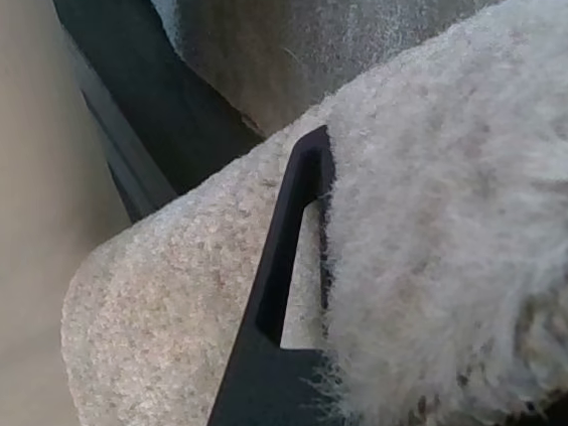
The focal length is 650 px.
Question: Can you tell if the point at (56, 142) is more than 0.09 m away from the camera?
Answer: yes

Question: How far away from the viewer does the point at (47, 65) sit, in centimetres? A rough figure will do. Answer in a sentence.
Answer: Measured from the camera, the point at (47, 65) is 20 cm away.

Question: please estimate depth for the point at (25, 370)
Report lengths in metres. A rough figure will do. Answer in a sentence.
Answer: The point at (25, 370) sits 0.33 m from the camera.

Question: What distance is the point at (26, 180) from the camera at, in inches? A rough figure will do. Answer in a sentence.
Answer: The estimated depth of the point at (26, 180) from the camera is 9 in.

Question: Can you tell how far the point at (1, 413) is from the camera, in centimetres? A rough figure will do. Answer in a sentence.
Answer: Relative to the camera, the point at (1, 413) sits at a depth of 35 cm.

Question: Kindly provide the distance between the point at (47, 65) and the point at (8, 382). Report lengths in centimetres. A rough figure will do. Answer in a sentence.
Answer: Taking depth into account, the point at (47, 65) and the point at (8, 382) are 20 cm apart.

